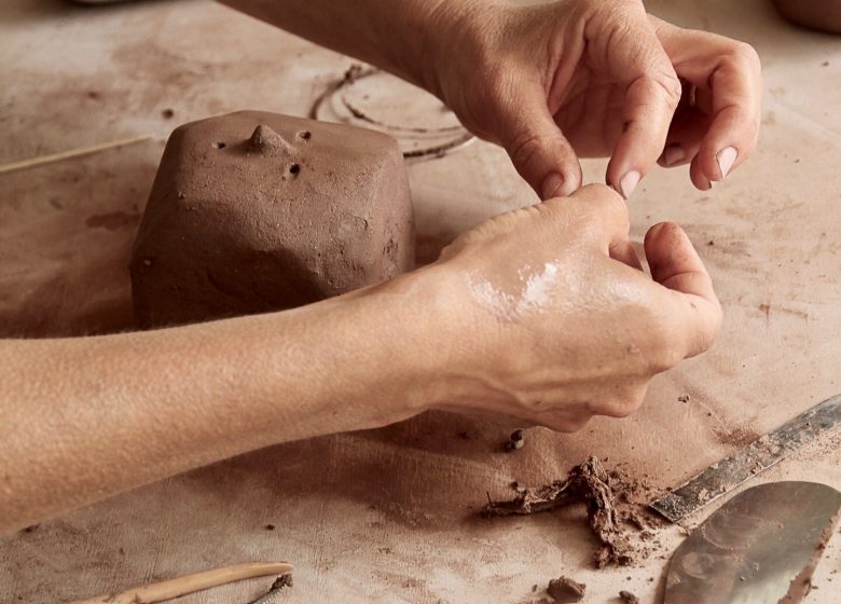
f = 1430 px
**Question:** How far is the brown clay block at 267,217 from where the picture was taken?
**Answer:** around 51.5 cm

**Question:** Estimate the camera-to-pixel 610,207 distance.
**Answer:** around 46.4 cm

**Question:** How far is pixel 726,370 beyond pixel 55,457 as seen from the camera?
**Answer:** around 13.0 cm

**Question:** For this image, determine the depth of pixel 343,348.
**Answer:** around 42.0 cm

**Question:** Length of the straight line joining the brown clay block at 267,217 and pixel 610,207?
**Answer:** around 12.7 cm

